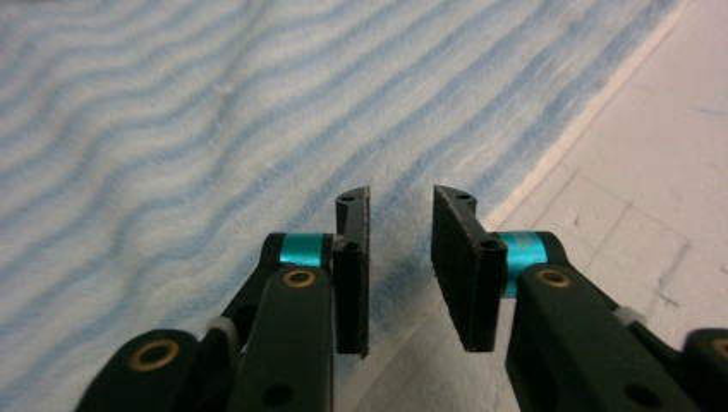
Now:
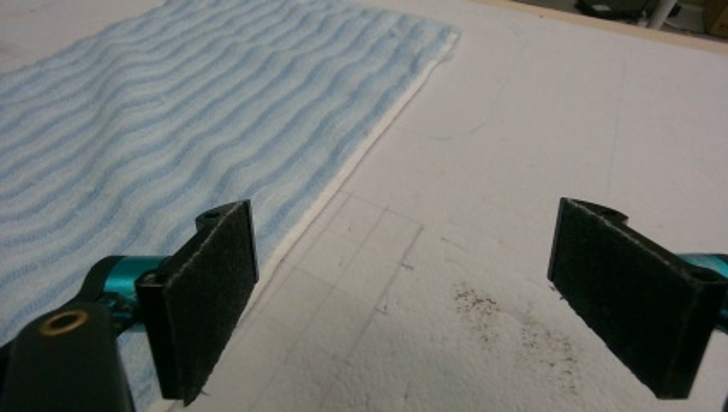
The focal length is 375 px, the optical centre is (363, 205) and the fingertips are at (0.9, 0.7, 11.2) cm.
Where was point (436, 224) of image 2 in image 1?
[711, 243]
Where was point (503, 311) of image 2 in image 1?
out of view
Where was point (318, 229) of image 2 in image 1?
[532, 213]
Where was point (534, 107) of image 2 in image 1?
out of view
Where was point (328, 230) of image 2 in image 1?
[547, 219]
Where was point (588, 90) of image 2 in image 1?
out of view
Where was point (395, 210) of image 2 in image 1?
[645, 209]
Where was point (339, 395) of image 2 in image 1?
out of view
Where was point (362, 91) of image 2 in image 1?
[587, 23]
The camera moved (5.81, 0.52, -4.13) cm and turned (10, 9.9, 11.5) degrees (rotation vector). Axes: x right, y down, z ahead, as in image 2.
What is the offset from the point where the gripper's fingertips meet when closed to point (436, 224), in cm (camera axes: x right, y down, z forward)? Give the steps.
In image 1: (711, 243)
Lens distortion: small
Corrected for the turn = (711, 243) rotated by (-10, -9.9, -11.5) degrees = (617, 244)
Parallax in x = 617 − 436 = 181 px
Pixels from centre = 617 − 363 = 254 px
Depth = (focal length × move right − pixels from centre × move ahead) / parallax = (375 × 5.81 − 254 × (-4.13)) / 181 = (2178.75 − (-1049.02)) / 181 = 3227.77 / 181 = 17.8 cm
Right of the camera = (x − centre x) × depth / focal length = (436 − 363) × 17.8 / 375 = 3.5 cm
Down from the camera = (y − centre y) × depth / focal length = (224 − 205) × 17.8 / 375 = 0.9 cm
Offset = (right, down, depth) − fingertips = (3.5, 0.9, 17.8) − (0.9, 0.7, 11.2) = (2.6, 0.2, 6.6) cm
Would closing now pinch that exact spot? no
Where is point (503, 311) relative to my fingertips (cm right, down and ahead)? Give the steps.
In image 1: out of view, so can't triangulate
Depth by eye ≈ 14.7 cm
Right of the camera = (x − centre x) × depth / focal length = (503 − 363) × 14.7 / 375 = 5.5 cm
Down from the camera = (y − centre y) × depth / focal length = (311 − 205) × 14.7 / 375 = 4.2 cm
Offset = (right, down, depth) − fingertips = (5.5, 4.2, 14.7) − (0.9, 0.7, 11.2) = (4.6, 3.5, 3.5) cm
Would closing now pinch that exact spot? no
